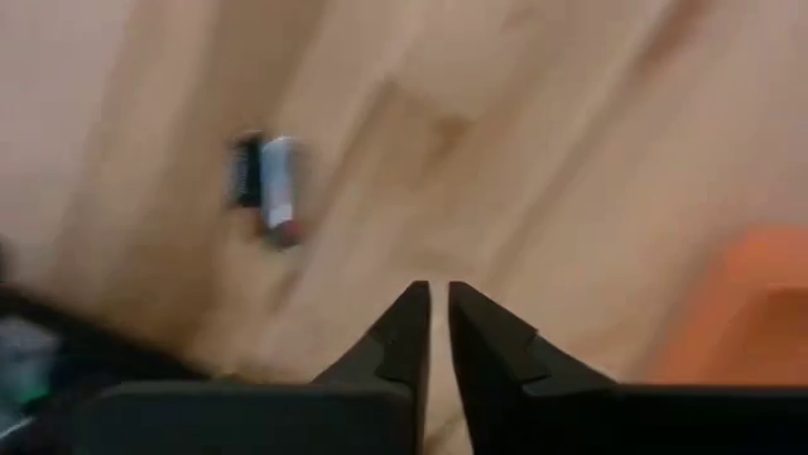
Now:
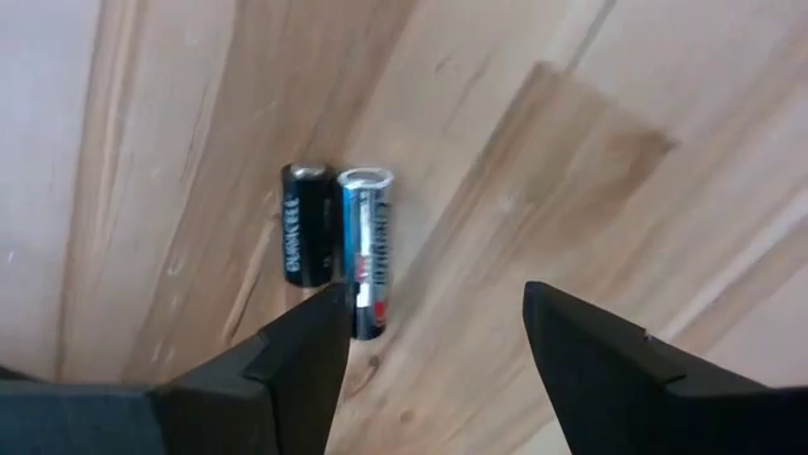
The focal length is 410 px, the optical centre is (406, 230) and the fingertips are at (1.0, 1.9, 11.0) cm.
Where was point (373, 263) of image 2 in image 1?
[287, 194]
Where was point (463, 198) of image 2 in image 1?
[346, 159]
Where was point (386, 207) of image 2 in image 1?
[299, 158]
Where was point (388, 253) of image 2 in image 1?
[299, 185]
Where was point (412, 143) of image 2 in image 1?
[315, 122]
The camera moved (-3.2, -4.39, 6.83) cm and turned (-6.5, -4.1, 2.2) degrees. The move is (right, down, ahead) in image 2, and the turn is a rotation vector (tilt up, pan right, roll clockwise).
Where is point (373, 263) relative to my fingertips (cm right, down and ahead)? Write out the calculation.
Match in image 1: (287, 194)
Lens distortion: small
Without the rotation = (287, 194) rotated by (6.5, 4.1, -2.2) degrees = (314, 152)
Shift in y = 152 - 263 = -111 px
Pixels from centre = 152 - 230 = -78 px
Depth = (focal length * move down - pixels from centre * move ahead) / shift = (410 * (-4.39) - (-78) * 6.83) / (-111) = (-1799.9 - (-532.74)) / (-111) = -1267.16 / (-111) = 11.4 cm
Right of the camera = (x - centre x) * depth / focal length = (373 - 406) * 11.4 / 410 = -0.9 cm
Down from the camera = (y - centre y) * depth / focal length = (263 - 230) * 11.4 / 410 = 0.9 cm
From the fingertips = (right, down, depth) - fingertips = (-0.9, 0.9, 11.4) - (1.0, 1.9, 11.0) = (-1.9, -1.0, 0.4) cm
Would the fingertips close on that exact spot? maybe
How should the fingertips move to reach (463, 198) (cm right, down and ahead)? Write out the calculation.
Match in image 1: (346, 159)
Lens distortion: small
Without the rotation = (346, 159) rotated by (6.5, 4.1, -2.2) degrees = (371, 113)
Shift in x = 371 - 463 = -92 px
Pixels from centre = 371 - 406 = -35 px
Depth = (focal length * move right - pixels from centre * move ahead) / shift = (410 * (-3.2) - (-35) * 6.83) / (-92) = (-1312 - (-239.05)) / (-92) = -1072.95 / (-92) = 11.7 cm
Right of the camera = (x - centre x) * depth / focal length = (463 - 406) * 11.7 / 410 = 1.6 cm
Down from the camera = (y - centre y) * depth / focal length = (198 - 230) * 11.7 / 410 = -0.9 cm
From the fingertips = (right, down, depth) - fingertips = (1.6, -0.9, 11.7) - (1.0, 1.9, 11.0) = (0.6, -2.8, 0.7) cm
Would the fingertips close on that exact spot? no
